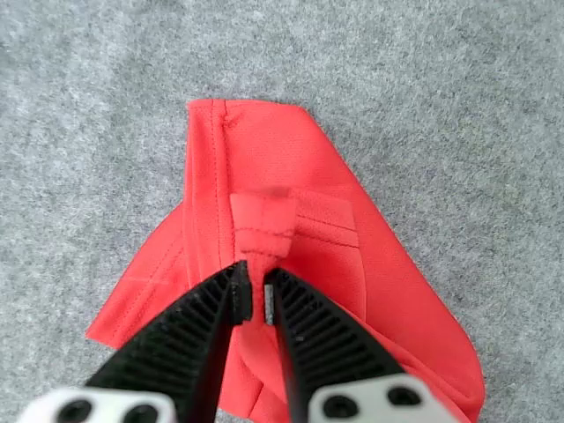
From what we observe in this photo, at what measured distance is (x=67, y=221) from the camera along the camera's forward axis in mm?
197

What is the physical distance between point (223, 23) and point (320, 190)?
0.290ft

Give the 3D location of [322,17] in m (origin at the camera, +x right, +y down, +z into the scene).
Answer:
(0.024, -0.088, 0.186)

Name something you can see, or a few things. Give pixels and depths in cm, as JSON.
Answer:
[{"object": "red shirt", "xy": [283, 211], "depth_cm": 13.3}]

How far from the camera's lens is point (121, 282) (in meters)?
0.194

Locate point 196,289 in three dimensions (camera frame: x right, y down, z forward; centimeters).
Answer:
(-2.1, 2.3, 11.4)

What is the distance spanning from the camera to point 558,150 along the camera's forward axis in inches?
8.08

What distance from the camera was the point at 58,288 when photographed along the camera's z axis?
20.5cm

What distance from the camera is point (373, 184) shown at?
204mm

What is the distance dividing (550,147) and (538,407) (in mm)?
155

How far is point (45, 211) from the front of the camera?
196mm

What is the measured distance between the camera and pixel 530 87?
198mm

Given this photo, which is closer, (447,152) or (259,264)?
(259,264)

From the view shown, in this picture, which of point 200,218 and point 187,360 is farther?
point 200,218

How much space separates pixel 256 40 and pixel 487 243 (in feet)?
0.517

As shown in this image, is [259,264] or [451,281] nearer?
[259,264]

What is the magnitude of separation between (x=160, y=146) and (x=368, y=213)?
10.3 cm

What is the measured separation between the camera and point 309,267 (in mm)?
177
